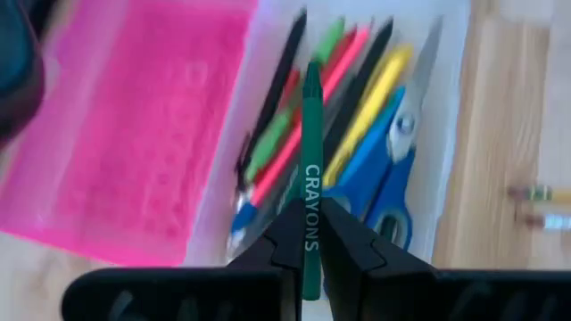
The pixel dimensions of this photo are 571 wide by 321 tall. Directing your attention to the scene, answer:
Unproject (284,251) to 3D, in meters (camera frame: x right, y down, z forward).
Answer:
(-0.001, 0.020, 0.066)

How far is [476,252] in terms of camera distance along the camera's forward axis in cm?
18.2

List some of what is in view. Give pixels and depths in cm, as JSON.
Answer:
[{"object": "green crayon", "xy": [310, 178], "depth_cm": 9.8}, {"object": "pink lid", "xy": [134, 134], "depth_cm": 22.3}]

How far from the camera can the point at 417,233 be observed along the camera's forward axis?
7.39 inches

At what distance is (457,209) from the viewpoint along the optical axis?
0.188 meters

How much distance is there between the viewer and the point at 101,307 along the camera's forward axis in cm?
3.6

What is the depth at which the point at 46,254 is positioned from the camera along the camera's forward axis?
0.218m

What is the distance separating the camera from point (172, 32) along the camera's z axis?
23.8 cm

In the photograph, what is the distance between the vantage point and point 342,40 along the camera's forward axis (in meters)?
0.209

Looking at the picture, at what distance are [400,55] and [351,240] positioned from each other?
0.170m

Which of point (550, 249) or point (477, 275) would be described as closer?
point (477, 275)

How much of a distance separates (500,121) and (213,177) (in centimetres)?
19.5

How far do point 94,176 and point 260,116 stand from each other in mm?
138

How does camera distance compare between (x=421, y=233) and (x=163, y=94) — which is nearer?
(x=421, y=233)

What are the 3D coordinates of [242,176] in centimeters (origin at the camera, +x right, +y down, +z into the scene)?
(-3.0, 0.9, 19.3)

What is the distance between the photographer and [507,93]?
0.651 ft

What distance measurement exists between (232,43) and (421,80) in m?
0.144

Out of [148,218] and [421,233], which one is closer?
[421,233]
